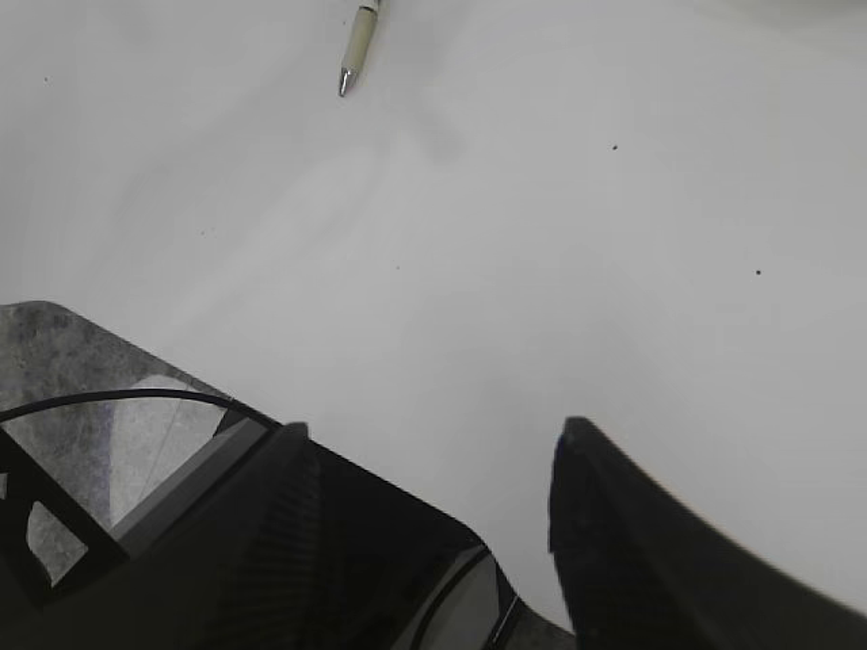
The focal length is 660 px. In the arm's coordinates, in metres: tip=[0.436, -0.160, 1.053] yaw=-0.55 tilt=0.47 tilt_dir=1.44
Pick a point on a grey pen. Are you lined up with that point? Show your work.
Grey pen: at (362, 20)
Spot straight below the gripper: (517, 344)
Offset right in the image ≈ -0.094 m
Offset up in the image ≈ 0.199 m
Image right, in the arm's axes = (cos(yaw), sin(yaw)) = (cos(-0.55), sin(-0.55)) = (0.853, -0.523)
Image up, in the arm's axes = (-sin(yaw), cos(yaw)) = (0.523, 0.853)
Move = offset right × image right + offset up × image up = -0.094 × (0.853, -0.523) + 0.199 × (0.523, 0.853) = (0.024, 0.219) m
New position = tip + move = (0.436, -0.160) + (0.024, 0.219) = (0.460, 0.059) m
Length of the move = √(0.024² + 0.219²) = 0.220 m
Lined up (within 0.02 m)? 0.220 ≥ 0.02, so no
